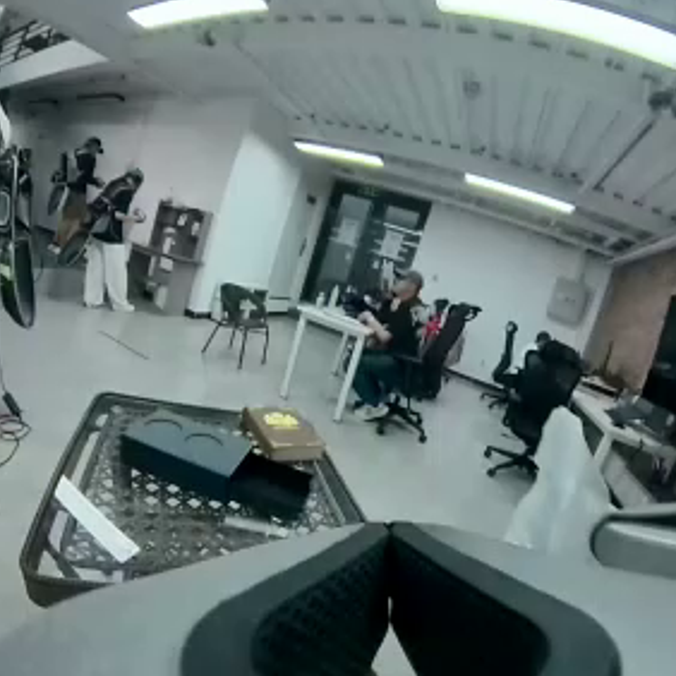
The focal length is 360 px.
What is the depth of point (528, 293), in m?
4.688
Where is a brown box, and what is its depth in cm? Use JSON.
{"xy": [279, 432], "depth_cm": 89.3}
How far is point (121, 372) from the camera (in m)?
2.284
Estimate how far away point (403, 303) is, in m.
2.827
